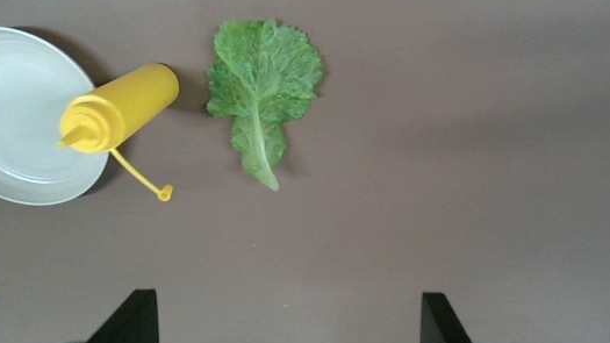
To grab the yellow squeeze bottle, do I steer left or right?
[A] right
[B] left
B
Horizontal alignment with the leaf requires moving which way, left or right?
[A] left
[B] right
A
If we only count the gripper's forward direction, how far is the leaf from the fingertips?
[A] 29.6 cm
[B] 42.0 cm
[C] 84.4 cm
[D] 59.5 cm
A
